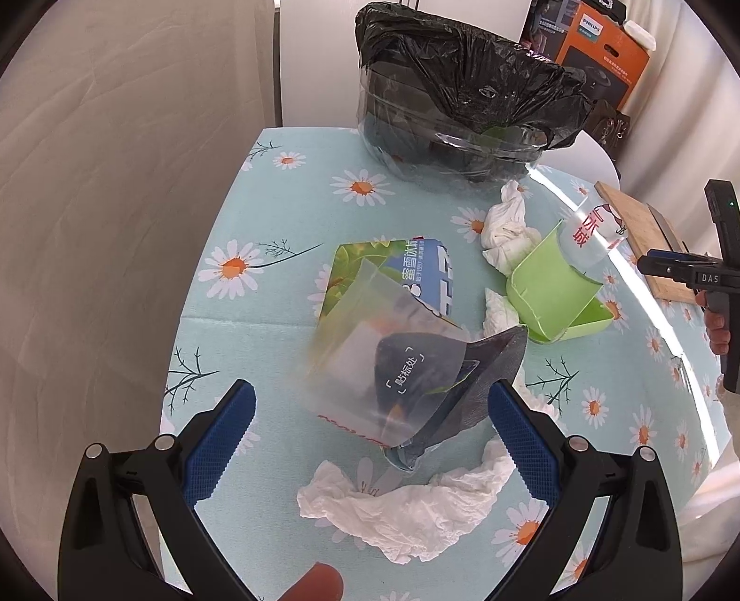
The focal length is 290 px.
closer to viewer the spot at pixel <202, 370> vs the spot at pixel <237, 244>:
The spot at pixel <202, 370>.
extra camera distance the spot at pixel <322, 167> compared to the spot at pixel <264, 462>:
14.9 centimeters.
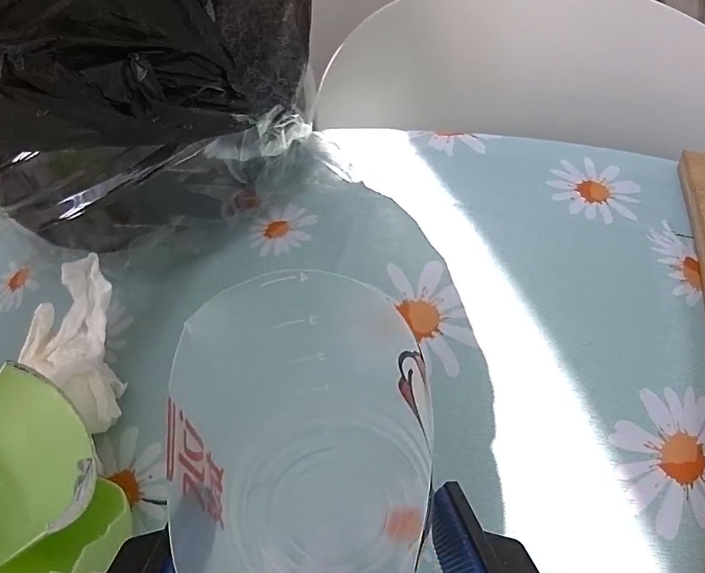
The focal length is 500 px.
closer to viewer the spot at pixel <24, 376> vs the spot at pixel <84, 316>:
The spot at pixel <24, 376>.
